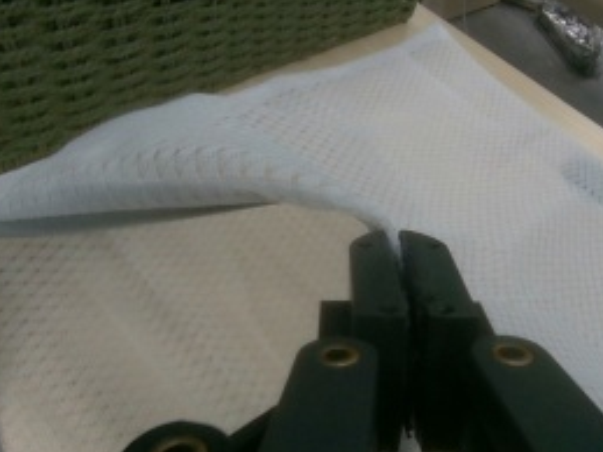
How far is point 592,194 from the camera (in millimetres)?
351

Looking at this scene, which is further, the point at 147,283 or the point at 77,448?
the point at 147,283

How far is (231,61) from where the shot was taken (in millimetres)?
341

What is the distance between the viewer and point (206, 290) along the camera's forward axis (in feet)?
0.813

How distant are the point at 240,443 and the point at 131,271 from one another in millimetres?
201

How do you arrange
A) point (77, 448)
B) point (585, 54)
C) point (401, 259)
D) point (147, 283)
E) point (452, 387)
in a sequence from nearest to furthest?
point (452, 387) → point (401, 259) → point (77, 448) → point (147, 283) → point (585, 54)

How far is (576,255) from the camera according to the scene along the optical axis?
31.0 centimetres

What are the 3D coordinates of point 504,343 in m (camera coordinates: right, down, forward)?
(0.029, 0.017, 0.070)

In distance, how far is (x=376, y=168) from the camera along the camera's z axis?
32.8 centimetres

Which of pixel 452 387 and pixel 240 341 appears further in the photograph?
pixel 240 341

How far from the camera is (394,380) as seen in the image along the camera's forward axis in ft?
0.253

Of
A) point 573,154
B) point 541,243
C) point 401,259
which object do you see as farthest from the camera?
point 573,154

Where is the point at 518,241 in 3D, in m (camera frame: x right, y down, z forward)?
(0.137, 0.010, 0.309)

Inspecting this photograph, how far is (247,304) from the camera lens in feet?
0.807

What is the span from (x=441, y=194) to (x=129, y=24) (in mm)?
205

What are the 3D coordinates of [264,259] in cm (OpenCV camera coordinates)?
(-1.9, 1.8, 26.4)

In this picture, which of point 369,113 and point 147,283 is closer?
point 147,283

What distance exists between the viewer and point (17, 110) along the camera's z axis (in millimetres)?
261

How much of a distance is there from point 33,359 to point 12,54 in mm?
136

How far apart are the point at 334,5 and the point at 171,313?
0.261 m

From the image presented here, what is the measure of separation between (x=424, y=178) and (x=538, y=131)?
0.410 ft

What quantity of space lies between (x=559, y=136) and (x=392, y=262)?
1.160 ft

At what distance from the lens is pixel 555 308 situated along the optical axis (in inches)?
11.04
